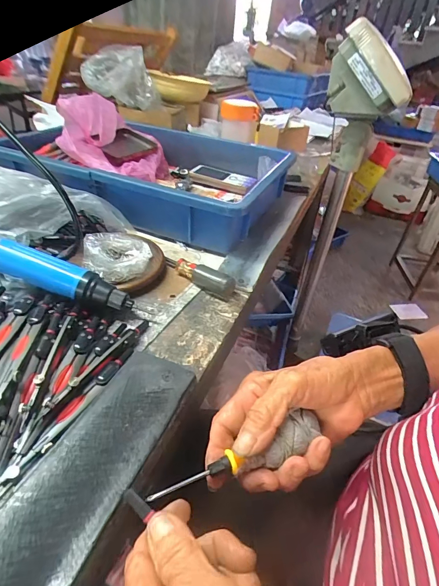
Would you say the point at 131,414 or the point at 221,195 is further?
the point at 221,195

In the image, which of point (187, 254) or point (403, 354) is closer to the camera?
point (403, 354)

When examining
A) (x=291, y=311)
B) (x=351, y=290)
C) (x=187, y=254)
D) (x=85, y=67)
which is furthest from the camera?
(x=351, y=290)

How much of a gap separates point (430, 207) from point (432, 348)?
2071mm

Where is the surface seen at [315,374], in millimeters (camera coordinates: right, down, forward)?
(65, 55, 235)

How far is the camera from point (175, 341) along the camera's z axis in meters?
0.333

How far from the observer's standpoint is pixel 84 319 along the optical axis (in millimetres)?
329

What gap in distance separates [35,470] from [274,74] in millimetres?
1628

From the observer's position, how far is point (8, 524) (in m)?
0.189

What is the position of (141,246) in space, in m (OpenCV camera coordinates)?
(-0.094, -0.055, 0.412)

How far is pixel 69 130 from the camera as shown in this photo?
0.522 m

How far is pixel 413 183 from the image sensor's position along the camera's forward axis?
2.144 meters

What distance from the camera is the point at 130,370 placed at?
0.932ft

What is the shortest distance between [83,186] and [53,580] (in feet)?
1.376

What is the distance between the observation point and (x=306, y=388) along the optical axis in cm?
22.6

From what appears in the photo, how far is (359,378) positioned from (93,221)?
0.385 meters

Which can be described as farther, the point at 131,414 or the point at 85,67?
the point at 85,67

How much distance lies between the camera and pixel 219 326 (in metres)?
0.355

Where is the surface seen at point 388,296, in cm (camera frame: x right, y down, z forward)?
(81.9, 1.6, 167.0)

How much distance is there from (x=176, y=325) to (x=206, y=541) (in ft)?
0.640

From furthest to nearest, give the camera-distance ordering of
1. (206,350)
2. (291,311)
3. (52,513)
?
(291,311) > (206,350) > (52,513)

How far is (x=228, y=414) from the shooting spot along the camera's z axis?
251 mm

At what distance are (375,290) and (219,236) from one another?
57.27 inches
